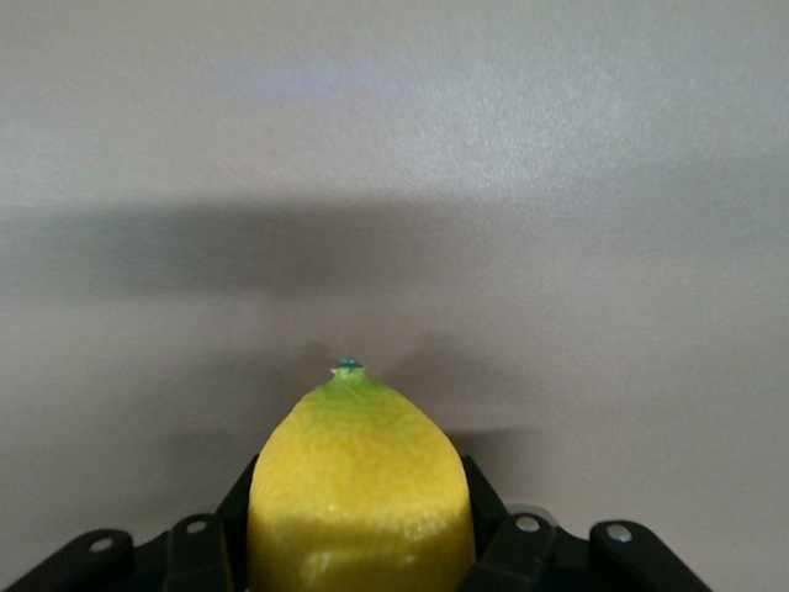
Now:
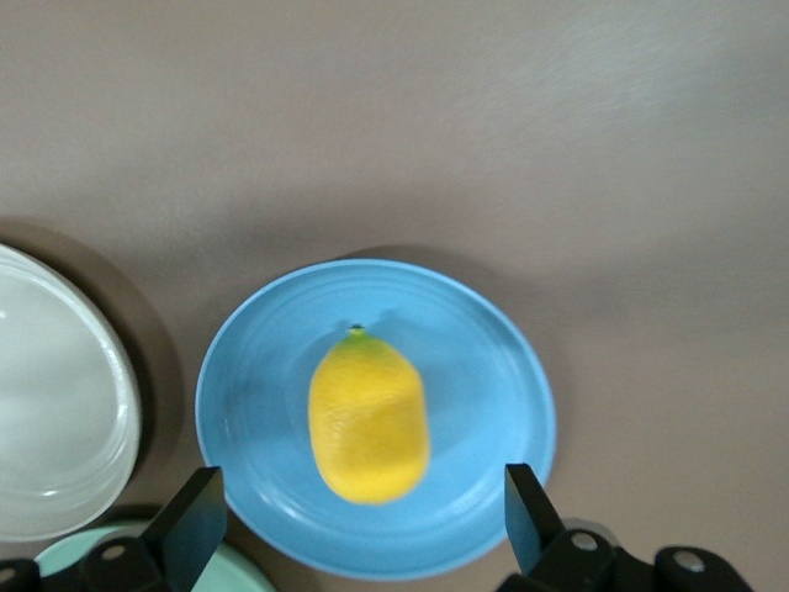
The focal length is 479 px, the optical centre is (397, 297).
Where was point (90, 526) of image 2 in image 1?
out of view
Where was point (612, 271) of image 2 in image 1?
out of view
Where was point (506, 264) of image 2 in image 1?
out of view
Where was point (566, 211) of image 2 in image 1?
out of view
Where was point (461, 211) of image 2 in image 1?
out of view
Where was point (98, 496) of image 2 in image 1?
out of view
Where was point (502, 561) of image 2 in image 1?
out of view
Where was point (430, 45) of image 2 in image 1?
out of view
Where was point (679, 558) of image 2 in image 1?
on the gripper
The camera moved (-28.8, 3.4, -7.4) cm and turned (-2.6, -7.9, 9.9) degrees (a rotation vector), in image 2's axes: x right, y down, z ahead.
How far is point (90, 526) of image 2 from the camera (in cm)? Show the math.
In image 1: out of view, so can't triangulate
Depth by eye ≈ 32.6 cm
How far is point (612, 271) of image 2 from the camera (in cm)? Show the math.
In image 1: out of view, so can't triangulate
Depth by eye ≈ 25.3 cm
